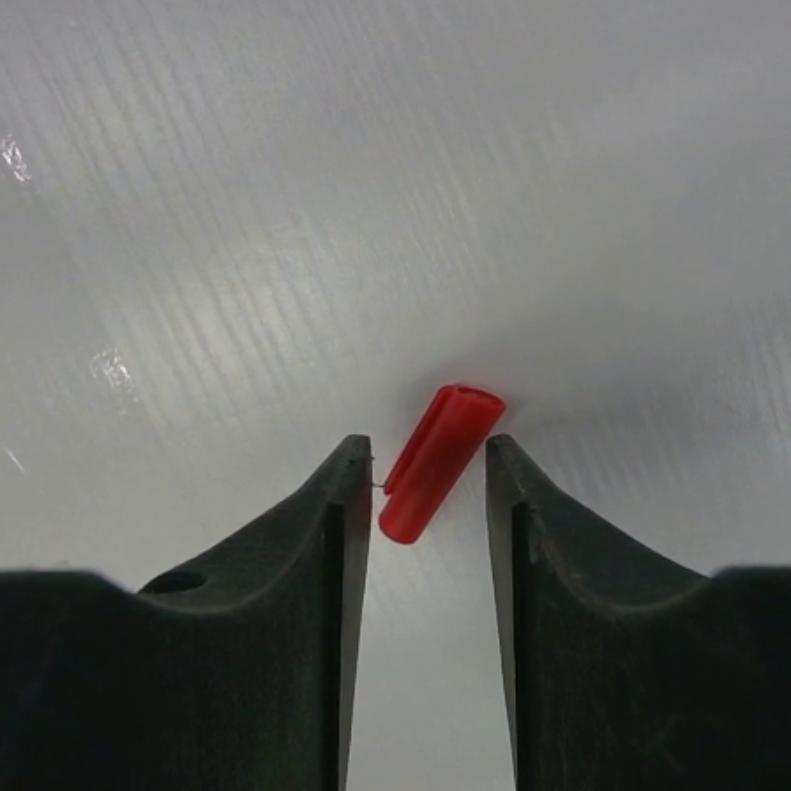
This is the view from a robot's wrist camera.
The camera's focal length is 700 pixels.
Relative to the camera, the short red plastic cap sits at a depth of six inches.
